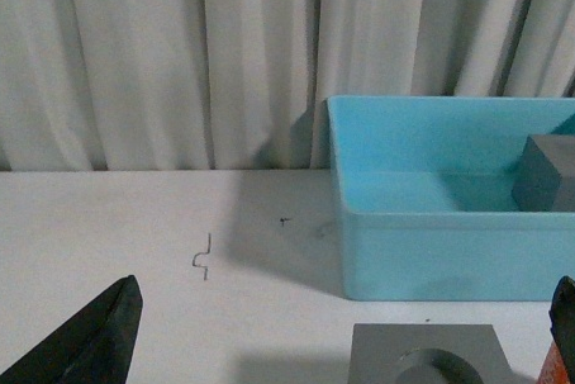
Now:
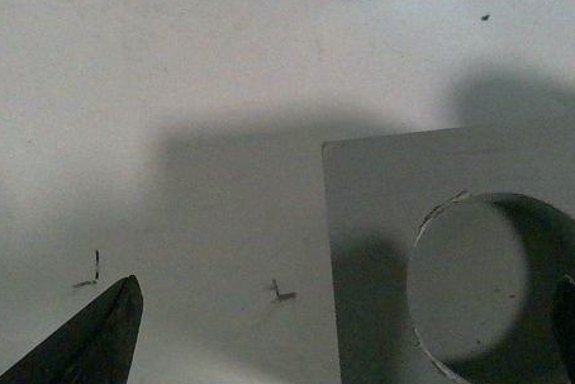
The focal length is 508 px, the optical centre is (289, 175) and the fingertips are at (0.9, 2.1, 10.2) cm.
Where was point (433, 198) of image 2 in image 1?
[405, 347]
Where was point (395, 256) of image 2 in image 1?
[389, 366]
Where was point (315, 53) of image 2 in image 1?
[334, 325]
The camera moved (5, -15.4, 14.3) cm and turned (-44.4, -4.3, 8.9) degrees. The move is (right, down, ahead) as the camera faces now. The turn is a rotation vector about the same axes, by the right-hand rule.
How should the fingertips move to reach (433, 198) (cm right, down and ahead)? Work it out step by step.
Match in image 1: (405, 347)
Lens distortion: small
Without the rotation = (405, 347) rotated by (44.4, 4.3, -8.9) degrees = (451, -96)
Disparity in y = -96 - 198 = -294 px
Pixels from centre = -96 - 175 = -271 px
Depth = (focal length × move down - pixels from centre × move ahead) / disparity = (508 × (-15.4) - (-271) × 14.3) / (-294) = (-7823.2 - (-3875.3)) / (-294) = -3947.9 / (-294) = 13.4 cm
Right of the camera = (x - centre x) × depth / focal length = (433 - 289) × 13.4 / 508 = 3.8 cm
Down from the camera = (y - centre y) × depth / focal length = (198 - 175) × 13.4 / 508 = 0.6 cm
From the fingertips = (right, down, depth) - fingertips = (3.8, 0.6, 13.4) - (0.9, 2.1, 10.2) = (2.9, -1.5, 3.2) cm
If I closed now, would that point be between the fingertips? no
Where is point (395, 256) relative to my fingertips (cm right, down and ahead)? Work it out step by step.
Match in image 1: (389, 366)
Lens distortion: small
Without the rotation = (389, 366) rotated by (44.4, 4.3, -8.9) degrees = (432, -71)
Disparity in y = -71 - 256 = -327 px
Pixels from centre = -71 - 175 = -246 px
Depth = (focal length × move down - pixels from centre × move ahead) / disparity = (508 × (-15.4) - (-246) × 14.3) / (-327) = (-7823.2 - (-3517.8)) / (-327) = -4305.4 / (-327) = 13.2 cm
Right of the camera = (x - centre x) × depth / focal length = (395 - 289) × 13.2 / 508 = 2.8 cm
Down from the camera = (y - centre y) × depth / focal length = (256 - 175) × 13.2 / 508 = 2.1 cm
From the fingertips = (right, down, depth) - fingertips = (2.8, 2.1, 13.2) - (0.9, 2.1, 10.2) = (1.9, 0.0, 3.0) cm
If I closed now, would that point be between the fingertips? no
